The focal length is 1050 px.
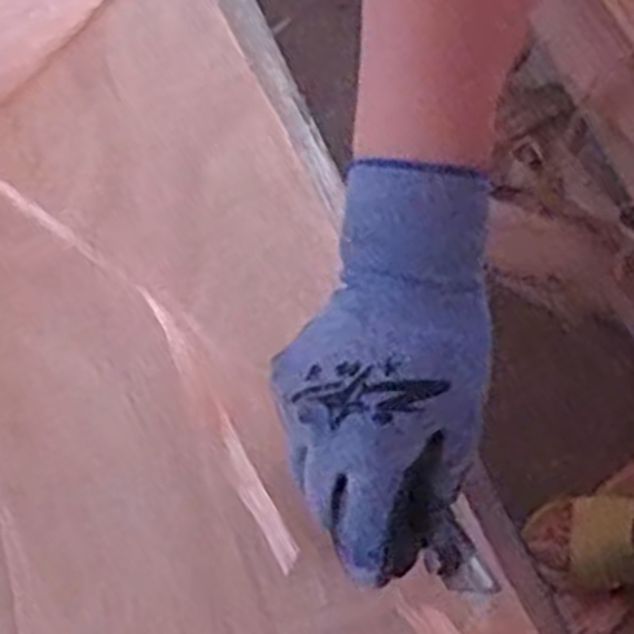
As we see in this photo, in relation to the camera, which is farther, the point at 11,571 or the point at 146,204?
the point at 146,204

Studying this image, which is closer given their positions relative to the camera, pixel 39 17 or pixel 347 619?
pixel 347 619

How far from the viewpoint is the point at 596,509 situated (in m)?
1.212

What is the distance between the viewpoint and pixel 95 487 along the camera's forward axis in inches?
19.24

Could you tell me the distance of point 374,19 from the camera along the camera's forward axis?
16.94 inches

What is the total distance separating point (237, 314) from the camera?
53.3 cm

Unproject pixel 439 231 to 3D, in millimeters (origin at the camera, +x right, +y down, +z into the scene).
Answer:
(49, -34, 419)

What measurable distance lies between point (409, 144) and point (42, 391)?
0.217m

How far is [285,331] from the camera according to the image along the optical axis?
1.724ft

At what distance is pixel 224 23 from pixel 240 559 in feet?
1.079

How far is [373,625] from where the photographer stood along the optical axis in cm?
45.9

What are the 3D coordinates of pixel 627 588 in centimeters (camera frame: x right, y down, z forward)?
(33.9, 29.6, 114.7)

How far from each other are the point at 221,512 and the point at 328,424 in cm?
10.0

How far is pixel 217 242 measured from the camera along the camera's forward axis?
0.559 meters

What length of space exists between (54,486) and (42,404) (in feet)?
0.144

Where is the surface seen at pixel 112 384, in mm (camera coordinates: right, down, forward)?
(-100, 33, 516)

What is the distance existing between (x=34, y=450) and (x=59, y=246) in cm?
11.2

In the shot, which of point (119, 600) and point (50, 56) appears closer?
point (119, 600)

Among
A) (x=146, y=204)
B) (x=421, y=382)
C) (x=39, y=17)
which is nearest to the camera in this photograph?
(x=421, y=382)

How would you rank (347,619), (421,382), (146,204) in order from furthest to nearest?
1. (146,204)
2. (347,619)
3. (421,382)

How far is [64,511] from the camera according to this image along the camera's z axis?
0.485 meters

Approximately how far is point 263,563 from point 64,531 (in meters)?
0.092

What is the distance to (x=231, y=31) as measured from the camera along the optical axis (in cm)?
63.3
